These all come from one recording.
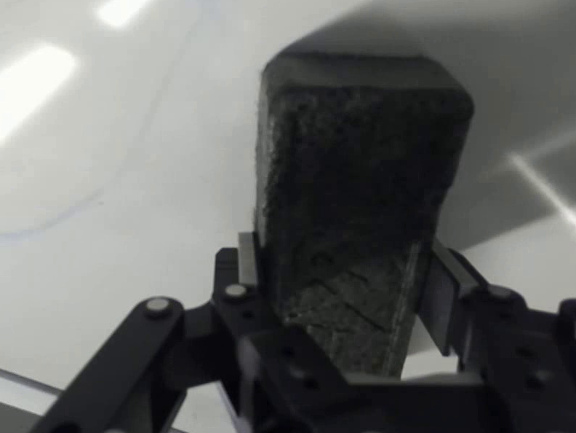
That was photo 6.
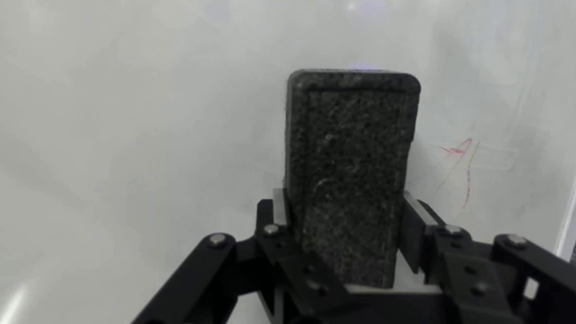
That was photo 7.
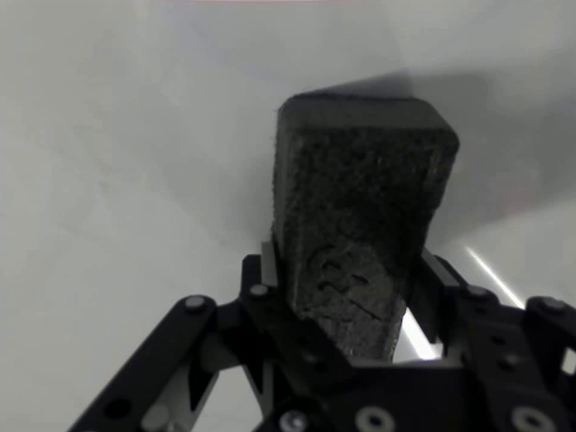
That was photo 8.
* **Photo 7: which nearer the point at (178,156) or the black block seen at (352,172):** The black block seen at (352,172)
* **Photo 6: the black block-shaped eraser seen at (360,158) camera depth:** 5.0in
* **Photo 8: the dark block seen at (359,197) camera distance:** 6.2in
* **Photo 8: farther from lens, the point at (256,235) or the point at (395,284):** The point at (256,235)
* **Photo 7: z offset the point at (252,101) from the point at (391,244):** 1.0in
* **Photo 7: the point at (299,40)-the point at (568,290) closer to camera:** The point at (568,290)
